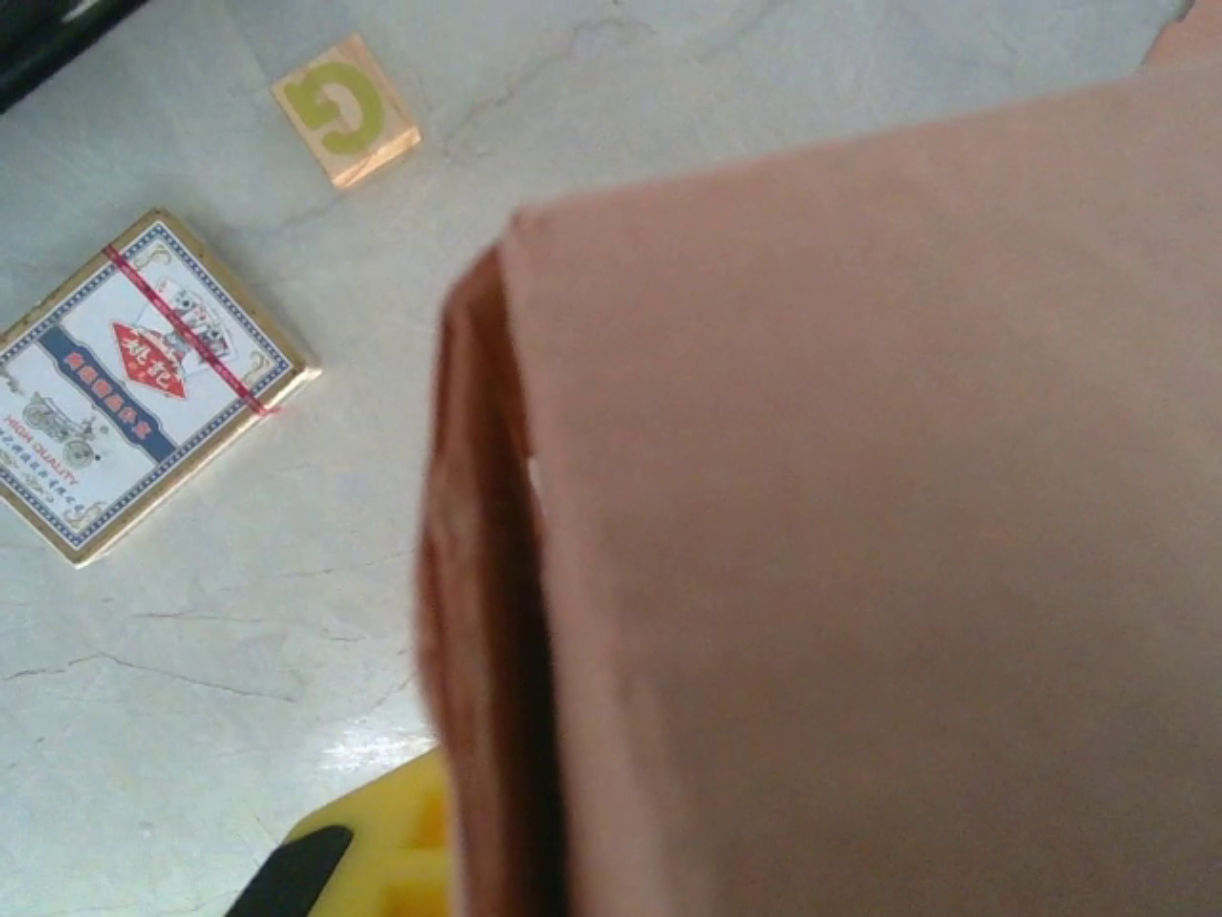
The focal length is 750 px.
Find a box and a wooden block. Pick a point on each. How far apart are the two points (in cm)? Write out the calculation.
Box: pixel (121, 392), depth ~ 20.7 cm
Wooden block: pixel (340, 104), depth ~ 21.0 cm
Gap in the image plane ~ 10.1 cm
Depth gap = 21.0 - 20.7 = 0.3 cm
Distance = sqrt(gap in the image plane**2 + depth gap**2) = sqrt(10.1**2 + 0.3**2) = 10.1 cm
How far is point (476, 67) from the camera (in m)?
0.227
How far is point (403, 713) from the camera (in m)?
0.249
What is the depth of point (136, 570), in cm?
23.2
